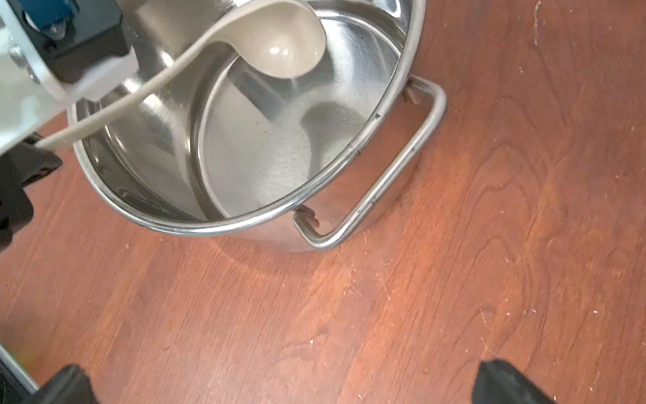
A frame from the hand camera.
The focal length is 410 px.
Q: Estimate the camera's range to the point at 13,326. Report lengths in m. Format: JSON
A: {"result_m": 0.464}
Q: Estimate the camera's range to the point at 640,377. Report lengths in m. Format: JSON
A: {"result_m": 0.308}
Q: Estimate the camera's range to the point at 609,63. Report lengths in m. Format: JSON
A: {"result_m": 0.350}
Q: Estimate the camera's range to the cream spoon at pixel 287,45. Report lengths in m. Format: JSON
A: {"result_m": 0.345}
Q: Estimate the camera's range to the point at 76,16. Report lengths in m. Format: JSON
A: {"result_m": 0.141}
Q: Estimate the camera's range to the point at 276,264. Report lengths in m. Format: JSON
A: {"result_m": 0.395}
